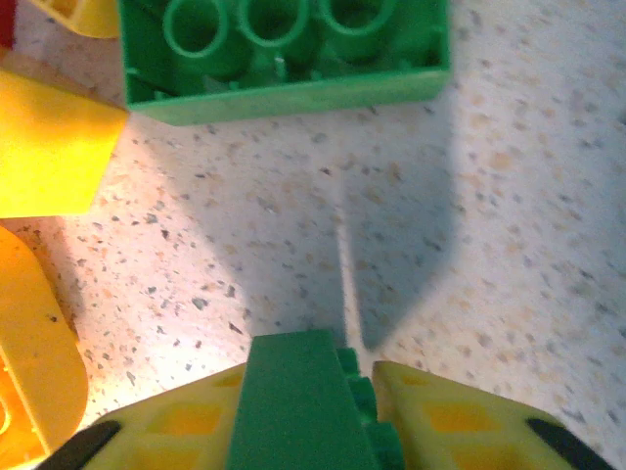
Order the brick near 298,401 and the point at 398,198 by distance to the camera: which is closest?
a. the brick near 298,401
b. the point at 398,198
a
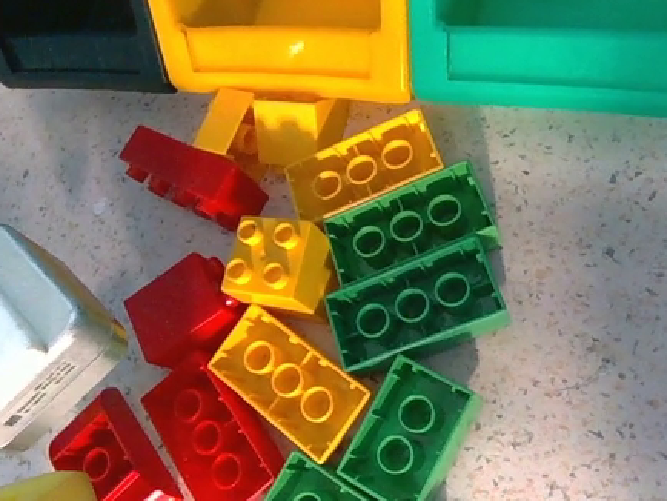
Order the point at 404,206 and the point at 649,374 by distance to the camera: which is closest?
a. the point at 404,206
b. the point at 649,374
b
